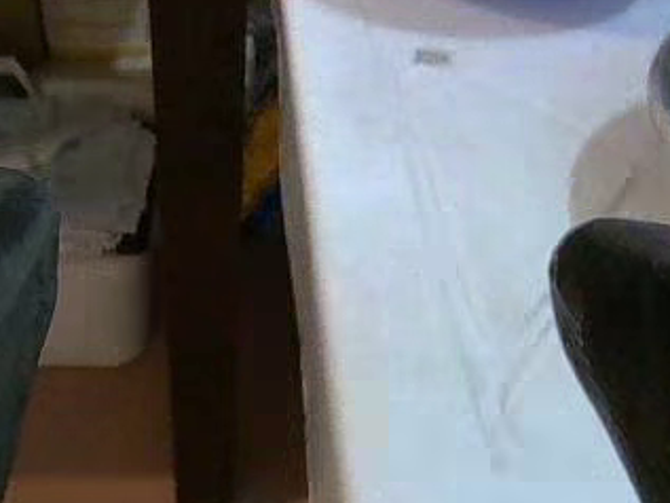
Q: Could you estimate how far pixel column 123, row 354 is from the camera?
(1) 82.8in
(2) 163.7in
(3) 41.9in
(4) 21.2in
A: 3
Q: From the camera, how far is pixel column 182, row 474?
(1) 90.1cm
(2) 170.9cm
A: 1
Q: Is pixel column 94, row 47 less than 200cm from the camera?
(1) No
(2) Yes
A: 2
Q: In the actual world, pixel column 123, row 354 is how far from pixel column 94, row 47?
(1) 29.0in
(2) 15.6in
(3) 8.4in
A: 2
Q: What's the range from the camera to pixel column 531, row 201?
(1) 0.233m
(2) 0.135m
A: 1
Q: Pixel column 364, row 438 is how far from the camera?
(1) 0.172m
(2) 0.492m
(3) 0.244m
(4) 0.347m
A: 1
